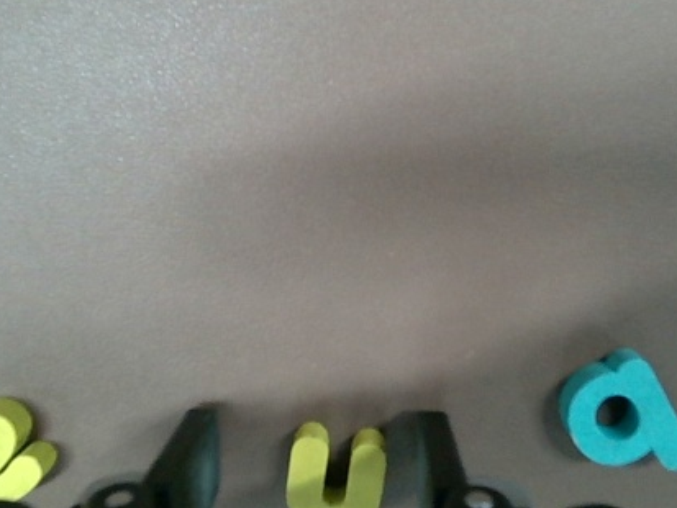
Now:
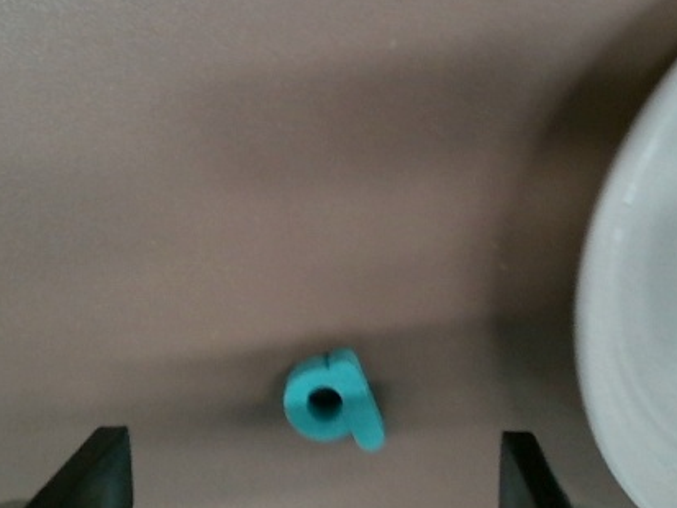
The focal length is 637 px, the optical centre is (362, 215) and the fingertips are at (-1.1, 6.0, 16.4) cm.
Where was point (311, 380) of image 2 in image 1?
[597, 390]
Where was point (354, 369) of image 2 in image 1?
[642, 367]
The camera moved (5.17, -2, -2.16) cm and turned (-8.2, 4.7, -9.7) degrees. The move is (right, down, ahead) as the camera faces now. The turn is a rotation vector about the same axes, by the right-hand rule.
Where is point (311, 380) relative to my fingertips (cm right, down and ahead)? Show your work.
Match in image 1: (597, 390)
Lens distortion: small
Without the rotation = (597, 390) rotated by (8.2, -4.7, 9.7) degrees = (510, 323)
Shift in x = 510 - 311 = 199 px
Pixels from centre = 510 - 362 = 148 px
Depth = (focal length · move right - pixels from centre · move ahead) / shift = (637 · 5.17 - 148 · (-2.16)) / 199 = (3293.29 - (-319.68)) / 199 = 3612.97 / 199 = 18.2 cm
Right of the camera = (x - centre x) · depth / focal length = (311 - 362) · 18.2 / 637 = -1.5 cm
Down from the camera = (y - centre y) · depth / focal length = (380 - 215) · 18.2 / 637 = 4.7 cm
From the fingertips = (right, down, depth) - fingertips = (-1.5, 4.7, 18.2) - (-1.1, 6.0, 16.4) = (-0.4, -1.3, 1.8) cm
Between the fingers? no
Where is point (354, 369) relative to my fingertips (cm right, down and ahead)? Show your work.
Match in image 1: (642, 367)
Lens distortion: small
Without the rotation = (642, 367) rotated by (8.2, -4.7, 9.7) degrees = (555, 308)
Shift in x = 555 - 354 = 201 px
Pixels from centre = 555 - 362 = 193 px
Depth = (focal length · move right - pixels from centre · move ahead) / shift = (637 · 5.17 - 193 · (-2.16)) / 201 = (3293.29 - (-416.88)) / 201 = 3710.17 / 201 = 18.5 cm
Right of the camera = (x - centre x) · depth / focal length = (354 - 362) · 18.5 / 637 = -0.2 cm
Down from the camera = (y - centre y) · depth / focal length = (369 - 215) · 18.5 / 637 = 4.5 cm
From the fingertips = (right, down, depth) - fingertips = (-0.2, 4.5, 18.5) - (-1.1, 6.0, 16.4) = (0.9, -1.5, 2.1) cm
Between the fingers? no
